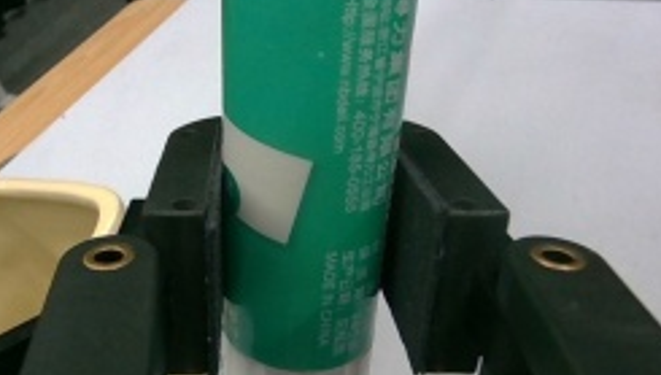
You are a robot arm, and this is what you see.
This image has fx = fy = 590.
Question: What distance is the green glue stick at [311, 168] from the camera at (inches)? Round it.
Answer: 3 inches

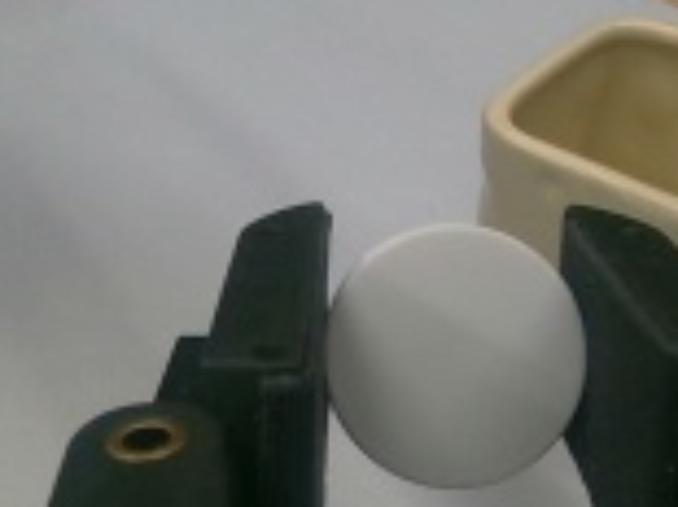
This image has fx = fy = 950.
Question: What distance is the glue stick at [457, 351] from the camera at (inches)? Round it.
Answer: 3 inches

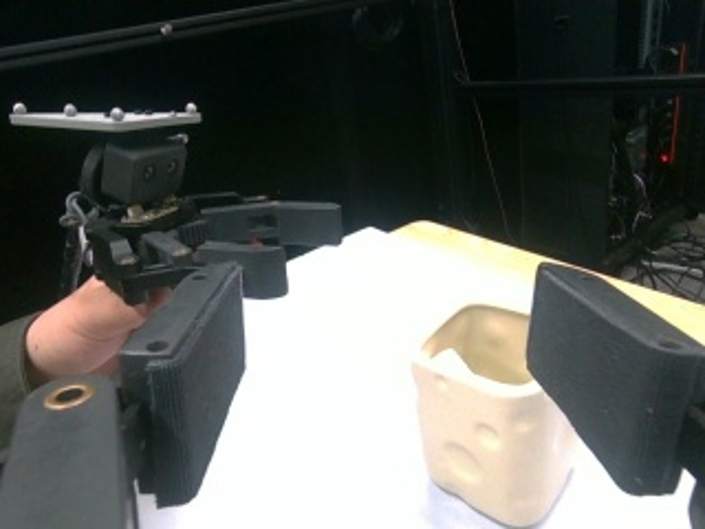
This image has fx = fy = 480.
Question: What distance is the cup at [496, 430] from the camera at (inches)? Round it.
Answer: 10 inches

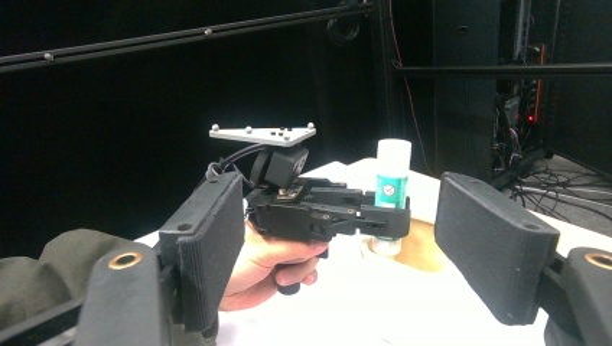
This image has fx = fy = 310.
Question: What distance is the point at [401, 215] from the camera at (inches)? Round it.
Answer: 10 inches

